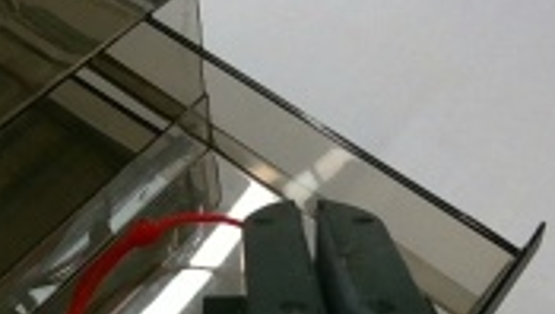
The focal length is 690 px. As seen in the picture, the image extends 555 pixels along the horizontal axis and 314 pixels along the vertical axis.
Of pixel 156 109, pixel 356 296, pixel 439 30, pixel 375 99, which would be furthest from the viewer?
pixel 439 30

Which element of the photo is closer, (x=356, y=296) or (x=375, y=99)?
(x=356, y=296)

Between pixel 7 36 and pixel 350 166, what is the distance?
58 mm

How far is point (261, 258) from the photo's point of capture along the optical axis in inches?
3.54

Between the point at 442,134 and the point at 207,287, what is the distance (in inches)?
3.27

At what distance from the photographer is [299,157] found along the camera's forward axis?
130 mm

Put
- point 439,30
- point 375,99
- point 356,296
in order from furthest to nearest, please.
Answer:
point 439,30
point 375,99
point 356,296

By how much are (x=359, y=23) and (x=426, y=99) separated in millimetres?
39

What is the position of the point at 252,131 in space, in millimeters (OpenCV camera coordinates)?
(-5, -5, 136)

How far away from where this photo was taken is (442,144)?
201 millimetres

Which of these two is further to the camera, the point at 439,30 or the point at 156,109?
the point at 439,30

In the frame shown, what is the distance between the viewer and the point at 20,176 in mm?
188

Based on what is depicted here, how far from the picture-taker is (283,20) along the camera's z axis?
238 mm

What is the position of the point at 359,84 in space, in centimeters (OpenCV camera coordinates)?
(2.5, -2.2, 21.7)

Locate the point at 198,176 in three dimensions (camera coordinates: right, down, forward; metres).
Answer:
(-0.019, 0.005, 0.168)

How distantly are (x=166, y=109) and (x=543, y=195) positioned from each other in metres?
0.106

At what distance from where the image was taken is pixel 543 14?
238 mm

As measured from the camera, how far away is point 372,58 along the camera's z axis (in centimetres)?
22.4

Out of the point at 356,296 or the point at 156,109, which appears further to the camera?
the point at 156,109

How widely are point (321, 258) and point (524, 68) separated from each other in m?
0.153

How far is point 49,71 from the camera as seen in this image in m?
0.111

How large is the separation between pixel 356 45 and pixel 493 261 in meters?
0.129

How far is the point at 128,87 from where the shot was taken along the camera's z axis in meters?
0.156
